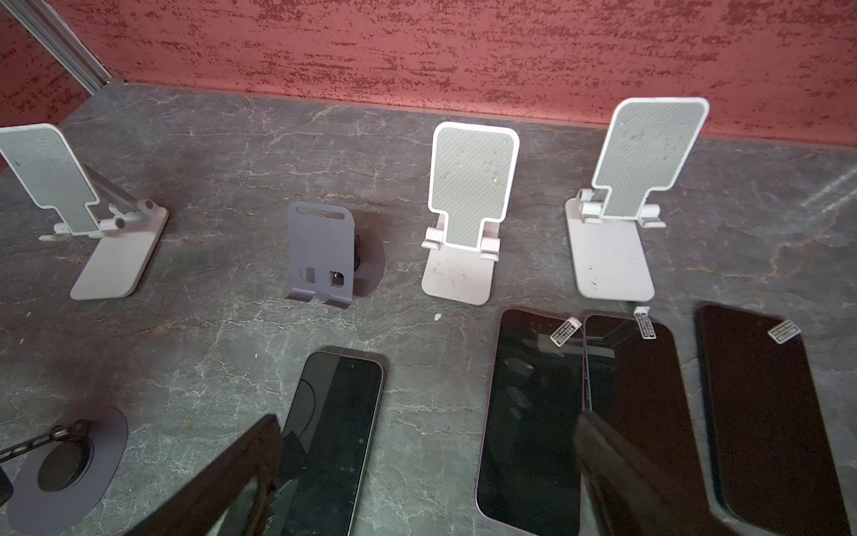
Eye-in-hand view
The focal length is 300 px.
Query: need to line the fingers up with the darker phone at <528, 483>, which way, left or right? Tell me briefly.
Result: Easy: right.
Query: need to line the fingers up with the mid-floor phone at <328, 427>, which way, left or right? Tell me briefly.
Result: Easy: left.
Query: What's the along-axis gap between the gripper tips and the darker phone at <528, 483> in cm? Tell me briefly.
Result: 6.4 centimetres forward.
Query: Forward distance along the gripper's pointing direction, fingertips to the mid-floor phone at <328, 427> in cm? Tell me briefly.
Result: 9.5 centimetres forward.
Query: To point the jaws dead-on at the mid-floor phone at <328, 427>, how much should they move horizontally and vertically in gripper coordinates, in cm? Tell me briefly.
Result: It's 7.5 centimetres left and 12.5 centimetres down.
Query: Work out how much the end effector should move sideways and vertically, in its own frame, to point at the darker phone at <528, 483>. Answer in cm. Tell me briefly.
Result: Shift 7.3 centimetres right and 13.7 centimetres down.
